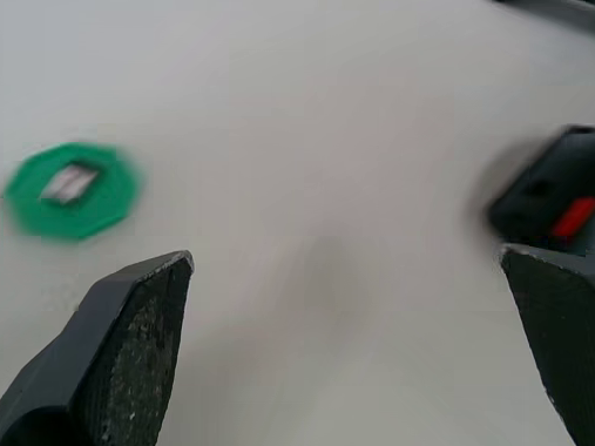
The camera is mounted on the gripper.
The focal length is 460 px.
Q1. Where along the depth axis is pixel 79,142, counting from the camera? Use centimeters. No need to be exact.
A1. 19 cm

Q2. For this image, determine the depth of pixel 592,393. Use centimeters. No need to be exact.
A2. 7 cm

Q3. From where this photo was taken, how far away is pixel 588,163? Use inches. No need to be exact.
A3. 8 in

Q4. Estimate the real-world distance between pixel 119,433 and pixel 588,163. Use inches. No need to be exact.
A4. 8 in

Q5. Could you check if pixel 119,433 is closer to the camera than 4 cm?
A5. no

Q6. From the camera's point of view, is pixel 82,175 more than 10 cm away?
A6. yes

